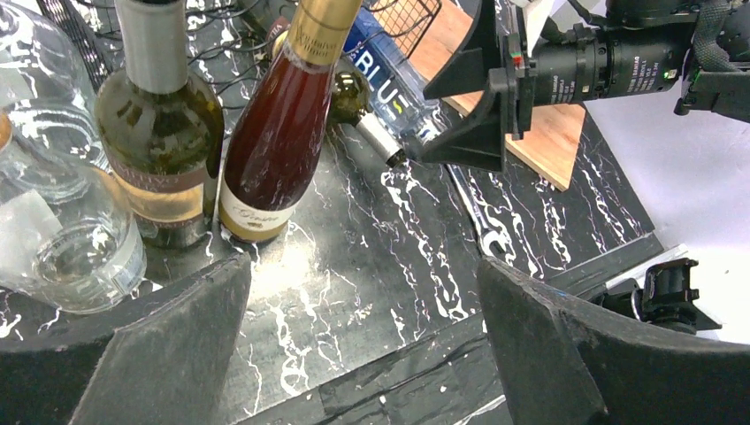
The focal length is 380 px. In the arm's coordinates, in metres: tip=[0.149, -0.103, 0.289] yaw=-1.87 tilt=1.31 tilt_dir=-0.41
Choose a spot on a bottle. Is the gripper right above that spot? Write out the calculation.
Bottle: at (160, 119)
Spot straight below the gripper: (255, 336)
Gap right in the picture: about -0.094 m
Gap up in the picture: about 0.091 m
Picture right, in the arm's axes = (cos(yaw), sin(yaw)) = (cos(-1.87), sin(-1.87)) = (-0.295, -0.956)
Picture up, in the arm's axes = (-sin(yaw), cos(yaw)) = (0.956, -0.295)
Move = gap right * picture right + gap up * picture up = -0.094 * (-0.295, -0.956) + 0.091 * (0.956, -0.295) = (0.115, 0.063) m
Target = tip + move = (0.149, -0.103) + (0.115, 0.063) = (0.264, -0.040) m
Length of the move = sqrt(0.115^2 + 0.063^2) = 0.131 m
Lined up (within 0.02 m)? 0.131 >= 0.02, so no
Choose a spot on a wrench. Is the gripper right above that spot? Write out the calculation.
Wrench: at (488, 236)
Spot straight below the gripper: (255, 336)
Gap right in the picture: about 0.306 m
Gap up in the picture: about 0.151 m
Picture right, in the arm's axes = (cos(yaw), sin(yaw)) = (cos(-1.87), sin(-1.87)) = (-0.295, -0.956)
Picture up, in the arm's axes = (-sin(yaw), cos(yaw)) = (0.956, -0.295)
Move = gap right * picture right + gap up * picture up = 0.306 * (-0.295, -0.956) + 0.151 * (0.956, -0.295) = (0.054, -0.337) m
Target = tip + move = (0.149, -0.103) + (0.054, -0.337) = (0.203, -0.440) m
Length of the move = sqrt(0.054^2 + (-0.337)^2) = 0.341 m
Lined up (within 0.02 m)? 0.341 >= 0.02, so no
